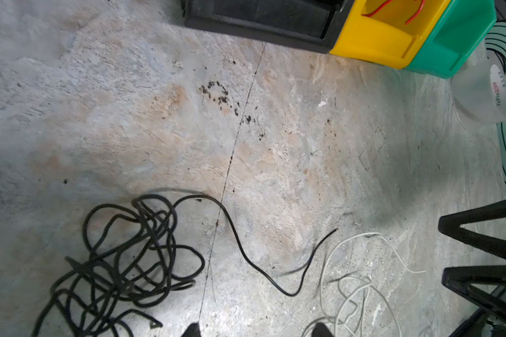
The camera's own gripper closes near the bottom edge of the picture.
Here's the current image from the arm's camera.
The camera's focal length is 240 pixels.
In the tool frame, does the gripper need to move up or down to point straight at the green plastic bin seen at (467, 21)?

Up

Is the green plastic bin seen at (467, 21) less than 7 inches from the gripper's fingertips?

No

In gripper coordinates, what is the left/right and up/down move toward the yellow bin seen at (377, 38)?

Right by 11.1 centimeters / up by 10.7 centimeters

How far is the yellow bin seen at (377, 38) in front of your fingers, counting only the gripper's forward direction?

18.8 centimeters

